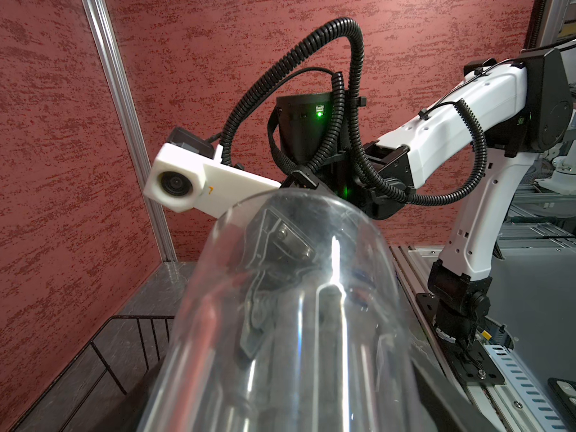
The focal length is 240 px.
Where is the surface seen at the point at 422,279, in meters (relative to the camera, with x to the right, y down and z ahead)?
(0.348, 0.154, 0.627)

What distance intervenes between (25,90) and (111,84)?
21.9 cm

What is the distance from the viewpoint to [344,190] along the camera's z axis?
0.830ft

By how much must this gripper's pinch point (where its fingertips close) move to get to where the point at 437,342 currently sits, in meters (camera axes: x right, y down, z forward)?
(0.290, 0.182, 0.375)

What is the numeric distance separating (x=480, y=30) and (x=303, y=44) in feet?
2.152

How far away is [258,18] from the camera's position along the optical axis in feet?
1.897

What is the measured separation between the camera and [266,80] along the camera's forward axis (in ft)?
0.554

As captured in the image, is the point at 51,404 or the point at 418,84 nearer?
the point at 51,404

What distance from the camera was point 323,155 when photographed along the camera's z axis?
215mm

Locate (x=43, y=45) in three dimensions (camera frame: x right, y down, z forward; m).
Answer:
(-0.478, -0.313, 0.476)

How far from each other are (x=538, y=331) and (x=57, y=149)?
1.015 m

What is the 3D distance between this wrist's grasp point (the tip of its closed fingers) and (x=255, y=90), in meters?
0.155

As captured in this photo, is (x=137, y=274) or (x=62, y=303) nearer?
(x=62, y=303)

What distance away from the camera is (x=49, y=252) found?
47.7 centimetres

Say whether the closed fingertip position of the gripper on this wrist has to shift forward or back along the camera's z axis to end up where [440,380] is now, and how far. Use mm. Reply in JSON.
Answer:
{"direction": "back", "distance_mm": 19}

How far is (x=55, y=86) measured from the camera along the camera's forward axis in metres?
0.497

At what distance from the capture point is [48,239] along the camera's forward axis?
47.6 cm

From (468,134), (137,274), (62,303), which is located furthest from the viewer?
(137,274)

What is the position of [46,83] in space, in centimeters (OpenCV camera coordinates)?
(-47.5, -24.4, 47.9)

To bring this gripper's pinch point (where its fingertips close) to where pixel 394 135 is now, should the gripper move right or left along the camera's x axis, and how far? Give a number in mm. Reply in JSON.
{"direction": "right", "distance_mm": 127}

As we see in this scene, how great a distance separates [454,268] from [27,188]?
76.5cm

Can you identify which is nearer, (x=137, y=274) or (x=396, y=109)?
(x=396, y=109)

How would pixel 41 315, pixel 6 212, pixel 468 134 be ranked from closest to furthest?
pixel 468 134
pixel 6 212
pixel 41 315

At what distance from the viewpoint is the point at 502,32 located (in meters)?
0.550

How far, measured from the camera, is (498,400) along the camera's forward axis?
0.373 metres

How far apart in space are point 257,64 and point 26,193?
0.538m

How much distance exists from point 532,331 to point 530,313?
0.051 metres
